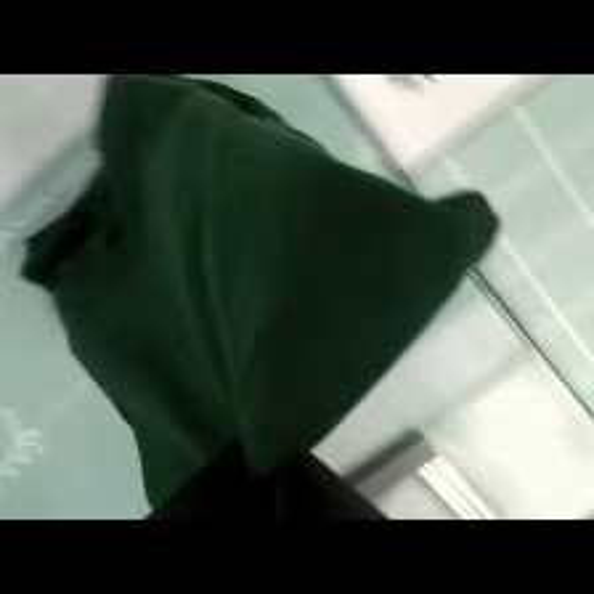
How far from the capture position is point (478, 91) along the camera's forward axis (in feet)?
1.32

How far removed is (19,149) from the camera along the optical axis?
414 mm

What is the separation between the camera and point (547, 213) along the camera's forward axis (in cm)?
42.1

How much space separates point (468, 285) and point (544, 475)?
16.6cm

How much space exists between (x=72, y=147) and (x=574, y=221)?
34.8 cm

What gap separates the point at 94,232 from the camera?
1.355 ft

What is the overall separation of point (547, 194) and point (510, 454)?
0.20 m

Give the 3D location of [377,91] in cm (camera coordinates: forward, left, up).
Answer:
(40.3, -8.0, 15.8)

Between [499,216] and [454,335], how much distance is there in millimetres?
89

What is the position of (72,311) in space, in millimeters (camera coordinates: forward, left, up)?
(417, 127, 13)

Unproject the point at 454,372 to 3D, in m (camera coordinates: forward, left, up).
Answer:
(0.451, -0.146, -0.032)

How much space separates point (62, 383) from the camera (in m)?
0.45

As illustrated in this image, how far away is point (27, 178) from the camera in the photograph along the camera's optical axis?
1.370ft

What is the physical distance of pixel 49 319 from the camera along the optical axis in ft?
1.45

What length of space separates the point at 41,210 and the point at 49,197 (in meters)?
0.01

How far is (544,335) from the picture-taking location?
443 mm

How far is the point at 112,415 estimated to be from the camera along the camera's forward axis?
0.46m

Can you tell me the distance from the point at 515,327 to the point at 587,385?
7.2 centimetres
